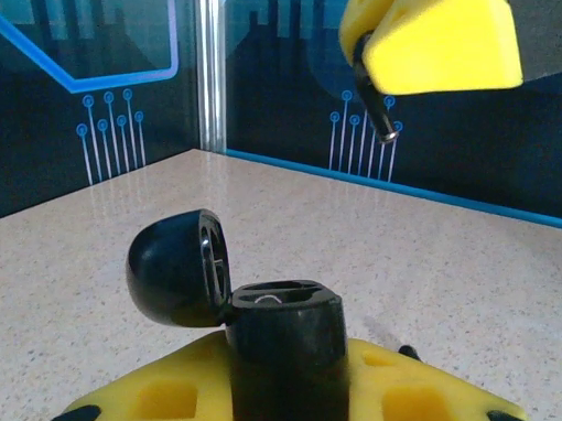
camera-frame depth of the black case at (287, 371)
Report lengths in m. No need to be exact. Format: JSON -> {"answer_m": 0.06}
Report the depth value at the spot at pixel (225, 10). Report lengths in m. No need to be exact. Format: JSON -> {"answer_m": 0.77}
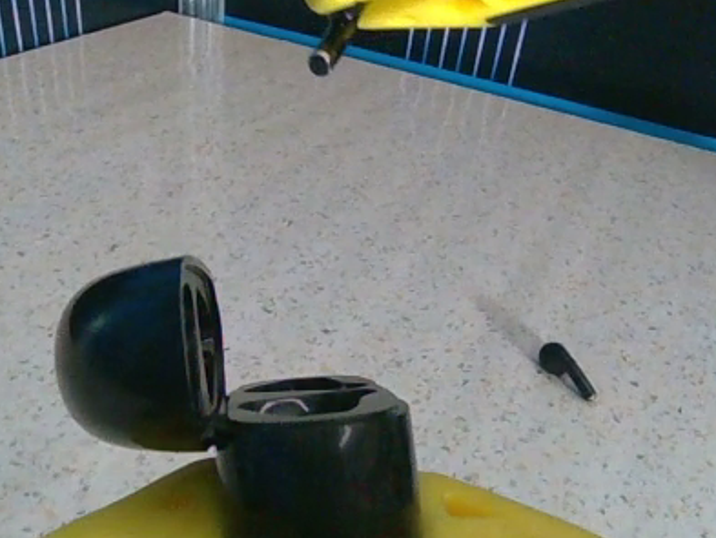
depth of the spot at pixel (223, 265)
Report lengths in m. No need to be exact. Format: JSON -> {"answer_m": 0.37}
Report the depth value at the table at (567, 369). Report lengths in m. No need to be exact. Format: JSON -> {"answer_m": 0.32}
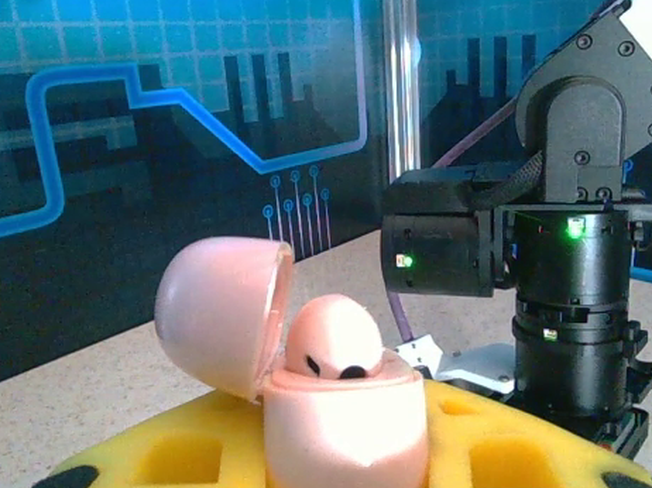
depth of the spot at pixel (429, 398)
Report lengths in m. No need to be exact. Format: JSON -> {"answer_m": 0.08}
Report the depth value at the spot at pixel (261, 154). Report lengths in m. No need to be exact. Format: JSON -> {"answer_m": 0.74}
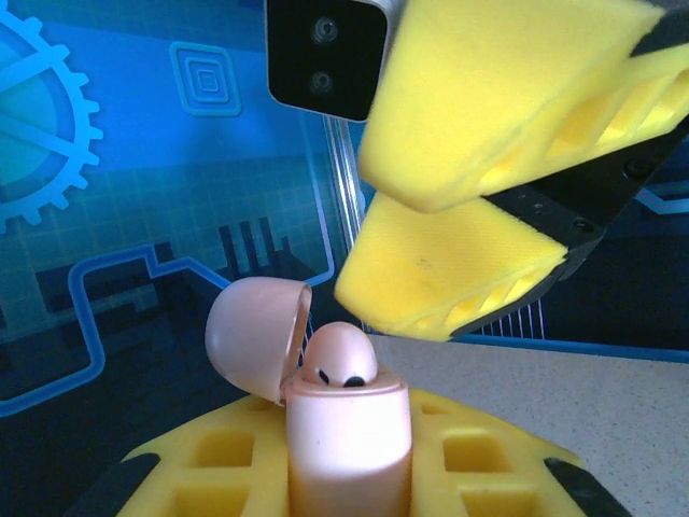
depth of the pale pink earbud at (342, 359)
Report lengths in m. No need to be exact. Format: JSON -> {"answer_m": 0.08}
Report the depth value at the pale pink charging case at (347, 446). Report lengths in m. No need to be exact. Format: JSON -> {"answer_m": 0.06}
